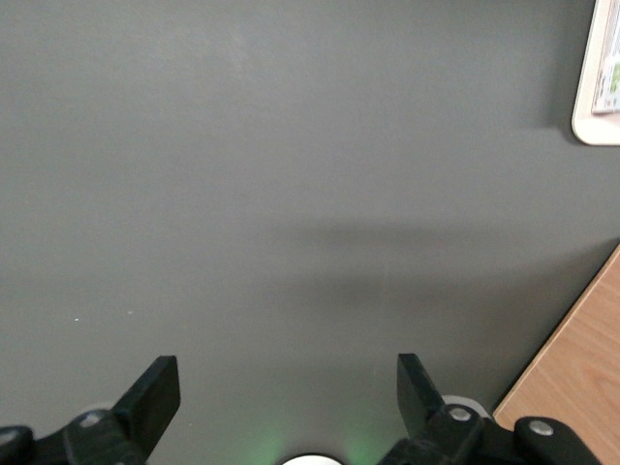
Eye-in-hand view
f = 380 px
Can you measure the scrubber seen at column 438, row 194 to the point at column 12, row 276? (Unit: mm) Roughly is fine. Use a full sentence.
I can't tell, because I don't see any scrubber.
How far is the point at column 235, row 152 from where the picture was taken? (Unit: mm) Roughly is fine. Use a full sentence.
The camera depth at the point at column 235, row 152 is 503 mm.
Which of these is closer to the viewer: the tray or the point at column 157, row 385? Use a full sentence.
Of the tray and the point at column 157, row 385, the camera is closer to the point at column 157, row 385.
